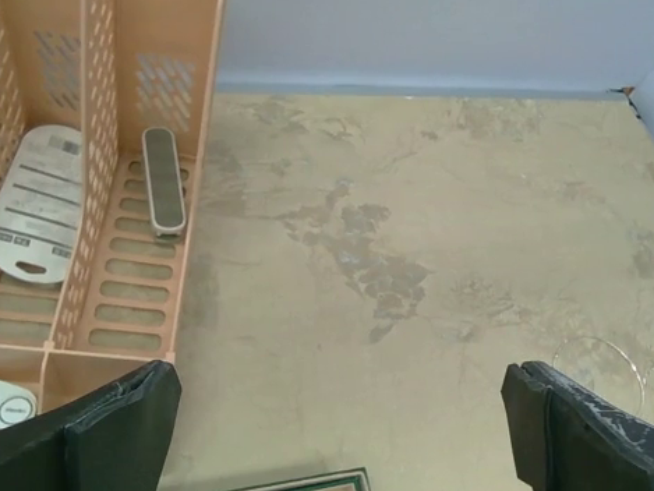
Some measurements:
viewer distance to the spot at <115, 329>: 524 mm
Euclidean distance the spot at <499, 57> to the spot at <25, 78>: 594 mm
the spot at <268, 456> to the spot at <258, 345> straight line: 102 mm
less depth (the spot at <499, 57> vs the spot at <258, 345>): the spot at <258, 345>
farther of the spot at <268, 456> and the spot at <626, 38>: the spot at <626, 38>
